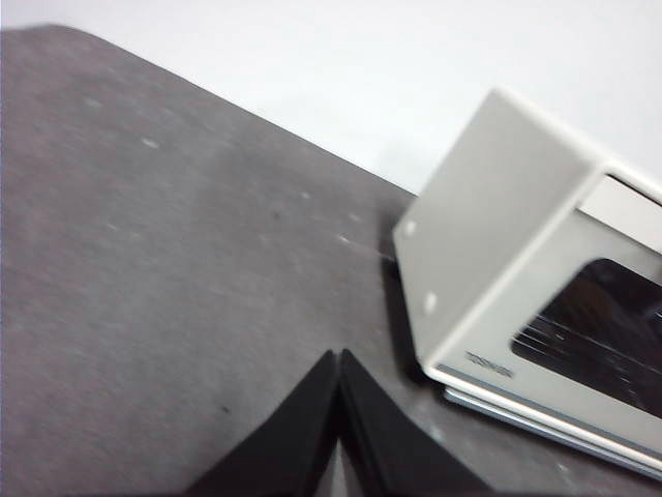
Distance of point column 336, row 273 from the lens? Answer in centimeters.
approx. 43.8 cm
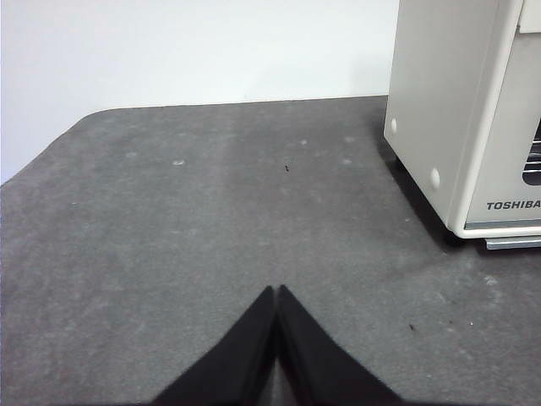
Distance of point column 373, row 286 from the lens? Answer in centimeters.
approx. 29.7 cm
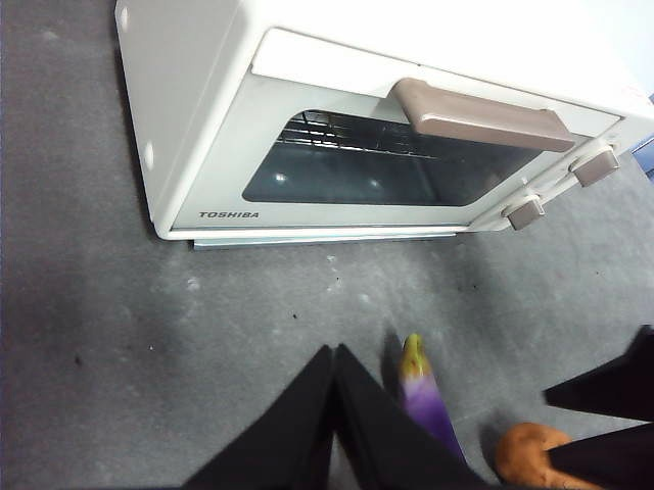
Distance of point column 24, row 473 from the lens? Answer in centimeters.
approx. 23.1 cm
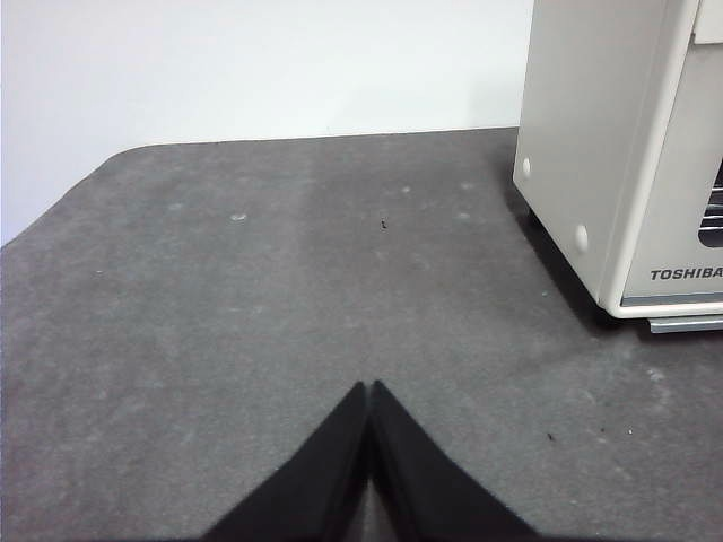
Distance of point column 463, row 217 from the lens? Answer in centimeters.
approx. 47.9 cm
